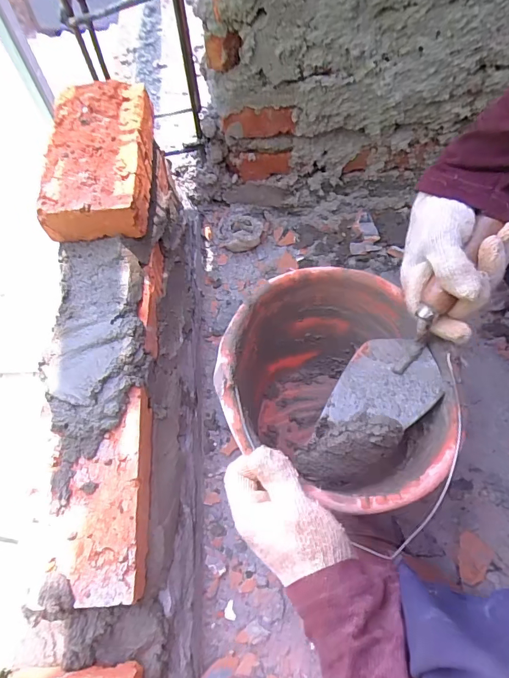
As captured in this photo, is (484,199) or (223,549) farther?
(223,549)

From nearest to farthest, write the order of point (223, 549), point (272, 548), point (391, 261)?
point (272, 548) → point (223, 549) → point (391, 261)

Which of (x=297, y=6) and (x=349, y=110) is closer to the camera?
(x=297, y=6)

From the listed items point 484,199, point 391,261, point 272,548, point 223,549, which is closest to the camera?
point 272,548

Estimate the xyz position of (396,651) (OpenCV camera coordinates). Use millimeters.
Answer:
(88, 193, 257)

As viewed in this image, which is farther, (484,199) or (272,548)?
(484,199)

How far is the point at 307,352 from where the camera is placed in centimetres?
54.8

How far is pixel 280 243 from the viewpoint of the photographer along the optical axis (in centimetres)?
69.2

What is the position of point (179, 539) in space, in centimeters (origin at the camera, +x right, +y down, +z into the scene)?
(-7.9, 21.1, 44.0)

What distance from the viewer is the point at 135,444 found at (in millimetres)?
389

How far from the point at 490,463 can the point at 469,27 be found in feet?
1.690

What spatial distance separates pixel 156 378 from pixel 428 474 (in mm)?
286

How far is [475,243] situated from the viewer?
0.379m

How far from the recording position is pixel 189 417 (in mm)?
504

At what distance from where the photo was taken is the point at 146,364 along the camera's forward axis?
0.422 m

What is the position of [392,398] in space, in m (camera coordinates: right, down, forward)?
(0.136, 0.059, 0.411)

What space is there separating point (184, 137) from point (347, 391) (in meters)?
0.627

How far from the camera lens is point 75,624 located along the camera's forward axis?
355 millimetres

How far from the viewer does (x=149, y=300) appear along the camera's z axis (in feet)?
1.502

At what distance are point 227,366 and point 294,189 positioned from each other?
0.394 meters

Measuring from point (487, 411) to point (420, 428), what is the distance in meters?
0.214

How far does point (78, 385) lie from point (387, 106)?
1.655 ft

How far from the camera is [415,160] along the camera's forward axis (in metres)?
0.637
